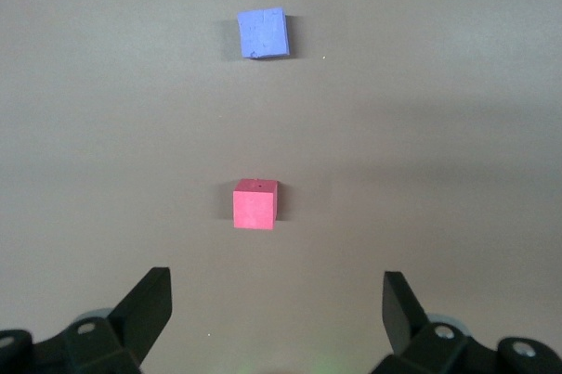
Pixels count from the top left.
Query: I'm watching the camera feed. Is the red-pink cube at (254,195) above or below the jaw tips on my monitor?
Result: Above.
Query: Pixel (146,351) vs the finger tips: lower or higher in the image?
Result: Lower.
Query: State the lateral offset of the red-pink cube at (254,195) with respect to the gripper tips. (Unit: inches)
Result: Left: 2.2 in.
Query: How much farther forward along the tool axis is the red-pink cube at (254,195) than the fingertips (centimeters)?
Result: About 36.7 cm.
